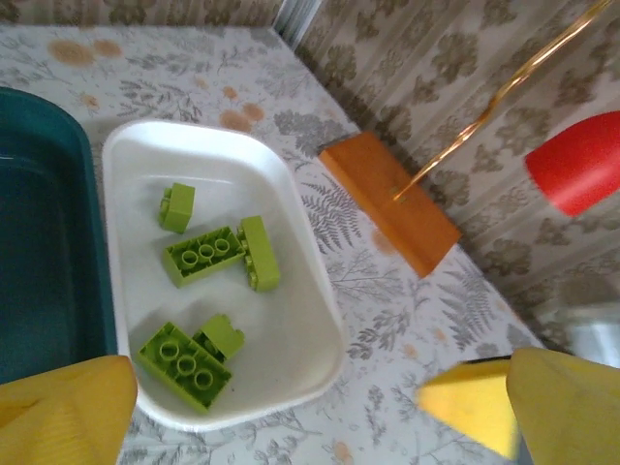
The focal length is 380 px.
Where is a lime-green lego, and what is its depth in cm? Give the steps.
Position in the image: (170, 356)
Opposite edges: (151, 339), (218, 394)
Size in the image = sqrt((218 - 151)^2 + (394 - 339)^2) = 87 px
Real size ≈ 6.3 cm
Distance = focal length * real size / size in the image = 380 * 6.3 / 87 = 27.5 cm
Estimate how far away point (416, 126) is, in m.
0.606
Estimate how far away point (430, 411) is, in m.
0.230
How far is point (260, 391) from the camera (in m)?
0.305
